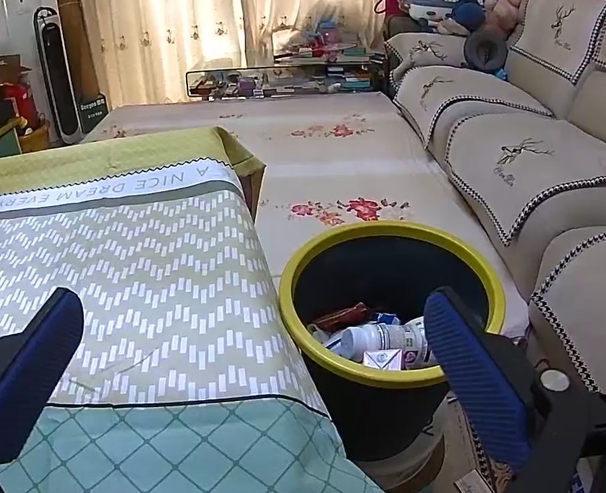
the spot at (365, 108) range from camera	2.29 m
which farther the spot at (309, 426) vs the spot at (340, 127)	the spot at (340, 127)
camera distance the spot at (333, 17) minus the spot at (89, 447)	2.42 m
which farther the spot at (361, 145) vs the spot at (309, 40)	the spot at (309, 40)
